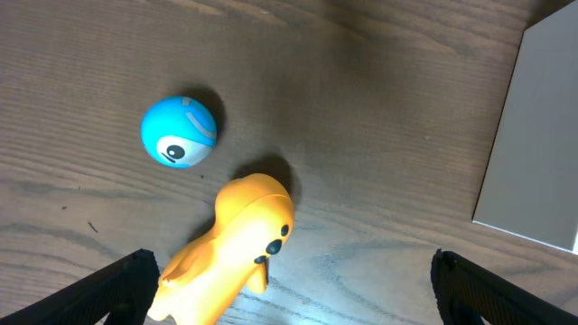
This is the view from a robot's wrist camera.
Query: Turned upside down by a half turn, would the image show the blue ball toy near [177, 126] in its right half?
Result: yes
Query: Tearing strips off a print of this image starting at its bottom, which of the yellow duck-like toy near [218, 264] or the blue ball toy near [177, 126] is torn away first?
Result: the yellow duck-like toy
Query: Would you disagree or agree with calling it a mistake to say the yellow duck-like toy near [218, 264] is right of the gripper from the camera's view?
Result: agree
